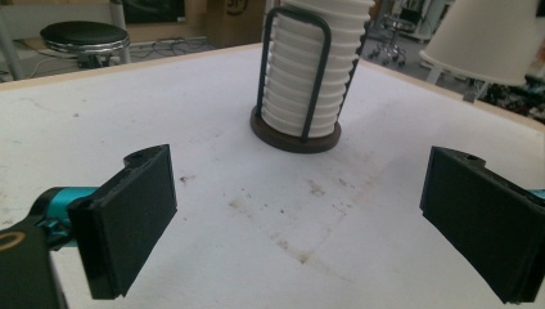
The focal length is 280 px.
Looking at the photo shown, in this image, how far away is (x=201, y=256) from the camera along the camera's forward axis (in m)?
0.183

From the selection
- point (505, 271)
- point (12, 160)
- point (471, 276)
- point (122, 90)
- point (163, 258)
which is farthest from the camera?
point (122, 90)

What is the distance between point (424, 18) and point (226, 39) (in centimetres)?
284.3

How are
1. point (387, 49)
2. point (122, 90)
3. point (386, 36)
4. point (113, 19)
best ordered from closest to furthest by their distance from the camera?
point (122, 90) → point (113, 19) → point (387, 49) → point (386, 36)

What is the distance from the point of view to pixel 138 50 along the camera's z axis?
7.404ft

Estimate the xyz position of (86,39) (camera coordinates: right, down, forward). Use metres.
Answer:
(-0.750, -0.464, 1.116)

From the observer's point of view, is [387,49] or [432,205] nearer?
[432,205]

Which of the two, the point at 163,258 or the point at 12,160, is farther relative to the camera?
the point at 12,160

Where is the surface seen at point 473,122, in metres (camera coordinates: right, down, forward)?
(0.315, -0.049, 0.434)

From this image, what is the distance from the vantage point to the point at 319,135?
0.301 metres

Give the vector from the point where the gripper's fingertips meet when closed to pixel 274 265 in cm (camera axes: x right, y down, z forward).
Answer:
(-0.8, 6.7, 7.2)

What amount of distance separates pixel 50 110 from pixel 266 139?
0.232m

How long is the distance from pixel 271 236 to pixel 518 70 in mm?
238

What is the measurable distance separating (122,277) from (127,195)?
19 millimetres

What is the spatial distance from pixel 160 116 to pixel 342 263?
244mm

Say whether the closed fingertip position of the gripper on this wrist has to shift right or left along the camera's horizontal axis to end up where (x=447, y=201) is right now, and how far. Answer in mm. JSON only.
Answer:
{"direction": "right", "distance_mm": 44}

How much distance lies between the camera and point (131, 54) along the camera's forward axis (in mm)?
2163

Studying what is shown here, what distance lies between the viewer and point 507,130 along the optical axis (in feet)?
1.404

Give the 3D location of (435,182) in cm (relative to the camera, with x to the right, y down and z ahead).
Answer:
(5.4, 0.9, 9.2)

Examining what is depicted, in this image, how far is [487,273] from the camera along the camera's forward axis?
0.070m

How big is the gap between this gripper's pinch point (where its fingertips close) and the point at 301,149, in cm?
18.0

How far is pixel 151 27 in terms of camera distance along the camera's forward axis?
7.867ft

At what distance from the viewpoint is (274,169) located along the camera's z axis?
0.267 m

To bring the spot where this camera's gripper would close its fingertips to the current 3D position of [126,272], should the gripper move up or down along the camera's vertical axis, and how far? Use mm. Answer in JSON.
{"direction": "down", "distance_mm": 21}

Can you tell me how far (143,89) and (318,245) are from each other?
0.977ft

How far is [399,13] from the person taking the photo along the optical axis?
11.826 ft

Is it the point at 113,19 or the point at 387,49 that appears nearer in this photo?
the point at 113,19
